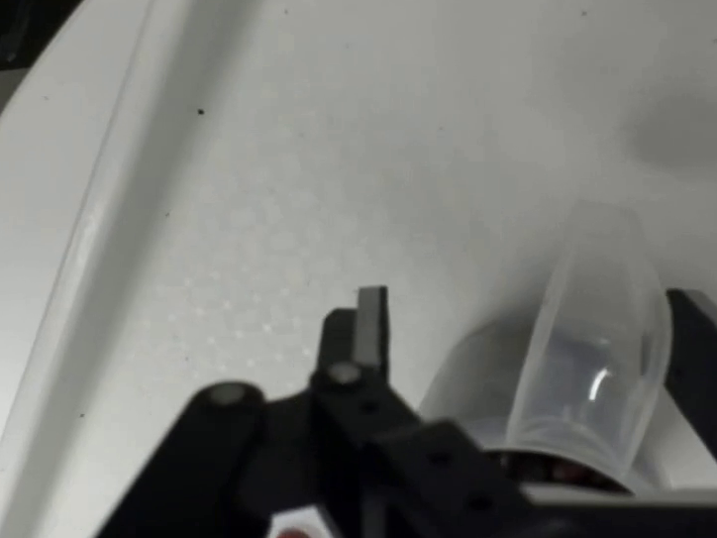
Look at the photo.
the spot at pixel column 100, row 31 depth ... 23.8 centimeters.
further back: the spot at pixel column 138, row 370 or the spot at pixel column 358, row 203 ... The spot at pixel column 138, row 370.
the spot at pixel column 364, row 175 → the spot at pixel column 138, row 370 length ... 11.7 centimeters.
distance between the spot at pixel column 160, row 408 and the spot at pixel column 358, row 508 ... 18.2 centimeters.
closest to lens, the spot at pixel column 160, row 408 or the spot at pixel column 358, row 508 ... The spot at pixel column 358, row 508.
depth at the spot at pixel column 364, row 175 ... 23.2 centimeters.
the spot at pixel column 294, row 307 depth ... 25.3 centimeters.
